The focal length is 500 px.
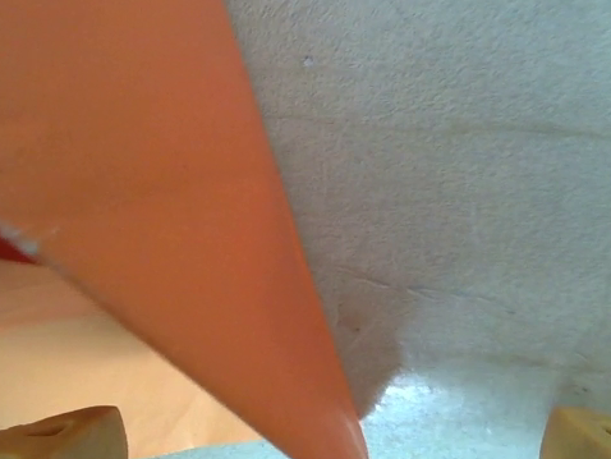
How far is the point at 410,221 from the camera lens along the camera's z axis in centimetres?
9.6

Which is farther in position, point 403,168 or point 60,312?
point 60,312

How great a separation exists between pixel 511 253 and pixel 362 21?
0.050 m

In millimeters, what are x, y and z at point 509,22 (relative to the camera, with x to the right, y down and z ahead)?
(34, -35, 84)

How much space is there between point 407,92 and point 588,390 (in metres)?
0.067

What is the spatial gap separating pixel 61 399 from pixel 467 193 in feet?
0.360

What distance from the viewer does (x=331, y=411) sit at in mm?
102

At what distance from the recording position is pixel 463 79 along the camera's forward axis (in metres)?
0.088

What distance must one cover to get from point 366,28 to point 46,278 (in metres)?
0.088

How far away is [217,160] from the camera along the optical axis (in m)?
0.094

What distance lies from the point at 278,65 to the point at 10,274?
7.8 cm

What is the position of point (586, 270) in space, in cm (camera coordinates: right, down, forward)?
(5.1, 0.7, 8.9)

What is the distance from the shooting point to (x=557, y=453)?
85 millimetres

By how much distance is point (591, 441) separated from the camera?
7.5 centimetres

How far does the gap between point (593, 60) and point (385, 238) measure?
4.7 cm

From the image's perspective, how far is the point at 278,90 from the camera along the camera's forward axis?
97 mm

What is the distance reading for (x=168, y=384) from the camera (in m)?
0.119

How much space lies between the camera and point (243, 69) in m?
0.098

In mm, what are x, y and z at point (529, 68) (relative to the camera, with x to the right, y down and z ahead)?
(38, -27, 84)

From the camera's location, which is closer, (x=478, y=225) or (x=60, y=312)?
(x=478, y=225)

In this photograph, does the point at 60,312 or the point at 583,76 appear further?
the point at 60,312
